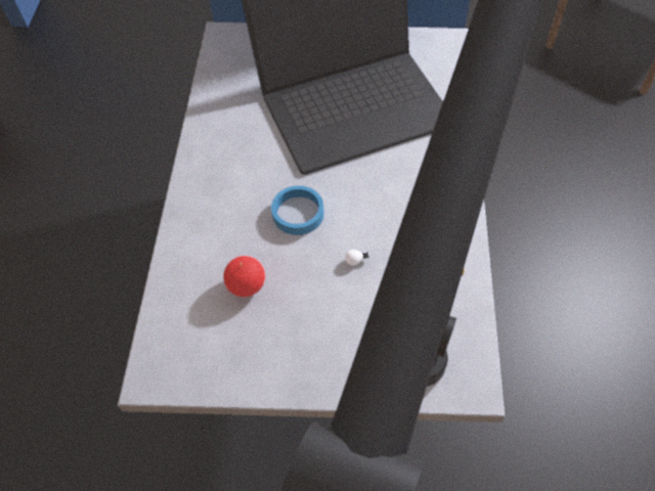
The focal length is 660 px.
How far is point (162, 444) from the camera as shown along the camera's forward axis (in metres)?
1.66

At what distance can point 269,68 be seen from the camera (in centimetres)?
130.3

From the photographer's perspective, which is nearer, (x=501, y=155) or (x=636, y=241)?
(x=636, y=241)

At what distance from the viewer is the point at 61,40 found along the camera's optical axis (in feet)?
8.21

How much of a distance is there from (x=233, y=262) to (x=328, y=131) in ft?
1.18

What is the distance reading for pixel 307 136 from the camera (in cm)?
127.2

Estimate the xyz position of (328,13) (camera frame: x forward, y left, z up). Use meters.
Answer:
(1.277, -0.001, 0.448)

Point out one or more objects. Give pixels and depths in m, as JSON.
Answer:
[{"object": "laptop", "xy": [339, 77], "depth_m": 1.360}]

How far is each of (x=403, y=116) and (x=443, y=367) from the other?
0.54 m

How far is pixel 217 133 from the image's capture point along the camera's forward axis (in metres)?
1.30

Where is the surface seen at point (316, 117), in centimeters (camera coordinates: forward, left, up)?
(129.8, 2.1, 25.2)

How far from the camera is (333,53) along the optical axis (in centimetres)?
133.3

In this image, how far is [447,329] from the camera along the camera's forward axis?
35.04 inches

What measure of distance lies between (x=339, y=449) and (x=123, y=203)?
6.115ft

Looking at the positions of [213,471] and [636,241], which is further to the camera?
[636,241]

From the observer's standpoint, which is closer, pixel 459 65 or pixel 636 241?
pixel 459 65

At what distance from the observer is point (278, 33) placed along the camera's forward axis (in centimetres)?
126.6

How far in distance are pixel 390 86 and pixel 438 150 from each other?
96.1 cm
